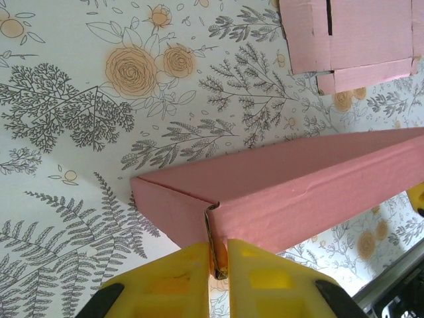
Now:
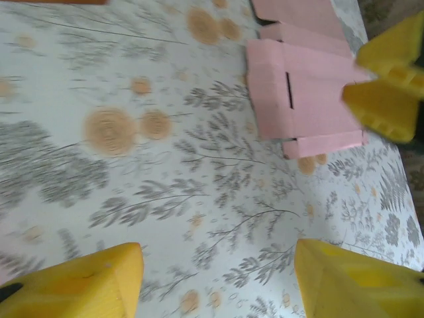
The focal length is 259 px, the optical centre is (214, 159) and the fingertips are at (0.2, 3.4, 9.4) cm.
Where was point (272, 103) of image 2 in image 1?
[307, 30]
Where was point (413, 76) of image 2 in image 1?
out of view
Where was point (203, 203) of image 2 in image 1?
[231, 144]
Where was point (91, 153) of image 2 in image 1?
[114, 95]
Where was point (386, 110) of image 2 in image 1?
out of view
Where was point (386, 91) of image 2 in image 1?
out of view
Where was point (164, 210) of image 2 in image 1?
[193, 152]
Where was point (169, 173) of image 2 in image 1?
[195, 113]
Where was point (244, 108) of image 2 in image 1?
[275, 37]
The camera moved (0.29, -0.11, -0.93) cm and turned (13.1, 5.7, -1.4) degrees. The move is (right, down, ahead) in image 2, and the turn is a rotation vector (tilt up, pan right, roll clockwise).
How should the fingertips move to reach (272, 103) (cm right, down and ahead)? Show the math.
In image 1: (307, 30)
Lens distortion: small
Corrected for the turn = (307, 30) rotated by (-13.1, -5.7, 1.4) degrees = (275, 102)
Disparity in x = 275 - 272 = 3 px, too small to triangulate
Estimated depth ≈ 32.7 cm
Right of the camera = (x - centre x) * depth / focal length = (272 - 214) * 32.7 / 259 = 7.3 cm
Down from the camera = (y - centre y) * depth / focal length = (103 - 159) * 32.7 / 259 = -7.1 cm
Offset = (right, down, depth) - fingertips = (7.3, -7.1, 32.7) - (0.2, 3.4, 9.4) = (7.1, -10.5, 23.3) cm
Between the fingers? no
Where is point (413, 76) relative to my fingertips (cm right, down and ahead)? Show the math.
In image 1: out of view, so can't triangulate
Estimated depth ≈ 14.9 cm
Right of the camera ≈ 11.6 cm
Down from the camera ≈ -4.8 cm
Offset = (right, down, depth) - fingertips = (11.6, -4.8, 14.9) - (0.2, 3.4, 9.4) = (11.4, -8.2, 5.5) cm
Between the fingers? no
